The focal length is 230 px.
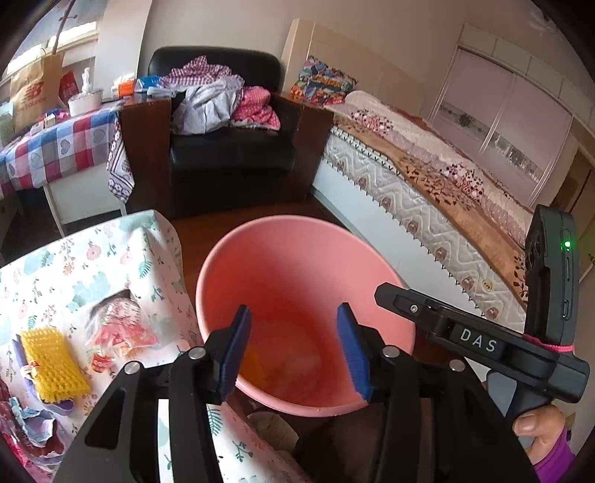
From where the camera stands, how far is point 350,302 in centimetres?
31.9

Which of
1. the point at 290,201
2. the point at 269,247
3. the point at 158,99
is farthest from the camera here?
the point at 290,201

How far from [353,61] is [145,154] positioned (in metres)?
1.604

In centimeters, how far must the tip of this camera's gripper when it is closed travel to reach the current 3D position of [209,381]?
7.2

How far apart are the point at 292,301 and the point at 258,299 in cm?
6.6

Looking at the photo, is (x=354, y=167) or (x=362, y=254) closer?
(x=362, y=254)

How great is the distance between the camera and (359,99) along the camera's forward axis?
3.809 feet

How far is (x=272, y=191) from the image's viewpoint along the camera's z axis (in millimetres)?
1108

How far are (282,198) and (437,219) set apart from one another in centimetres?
76.3

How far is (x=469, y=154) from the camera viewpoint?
208.9 cm

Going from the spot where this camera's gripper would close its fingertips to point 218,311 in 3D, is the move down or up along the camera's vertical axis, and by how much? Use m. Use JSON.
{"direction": "down", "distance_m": 0.022}

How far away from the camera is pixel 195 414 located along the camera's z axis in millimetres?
48

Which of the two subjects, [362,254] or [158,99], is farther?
[158,99]

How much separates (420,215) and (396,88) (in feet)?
5.821

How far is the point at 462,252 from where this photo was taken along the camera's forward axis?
652 millimetres

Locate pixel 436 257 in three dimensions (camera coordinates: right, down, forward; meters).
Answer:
(0.526, 0.020, 0.748)

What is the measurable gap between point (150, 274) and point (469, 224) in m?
0.865

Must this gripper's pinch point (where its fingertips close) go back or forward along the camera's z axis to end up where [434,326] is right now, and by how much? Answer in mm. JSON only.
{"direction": "back", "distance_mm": 30}

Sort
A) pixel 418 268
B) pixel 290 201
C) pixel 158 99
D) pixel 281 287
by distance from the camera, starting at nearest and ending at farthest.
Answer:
pixel 281 287
pixel 158 99
pixel 418 268
pixel 290 201

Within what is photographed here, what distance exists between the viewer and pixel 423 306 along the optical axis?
0.127 metres

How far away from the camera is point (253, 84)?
1068 millimetres

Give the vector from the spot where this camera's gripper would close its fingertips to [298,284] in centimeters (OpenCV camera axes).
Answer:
(0.3, 1.4, 20.9)

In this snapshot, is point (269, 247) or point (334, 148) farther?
point (334, 148)

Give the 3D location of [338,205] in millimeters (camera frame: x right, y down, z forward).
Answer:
(218, -238, 1143)

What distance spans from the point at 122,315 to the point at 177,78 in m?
1.216

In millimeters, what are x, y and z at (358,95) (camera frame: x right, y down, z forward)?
(400, -1007, 1184)

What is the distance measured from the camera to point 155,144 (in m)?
0.632
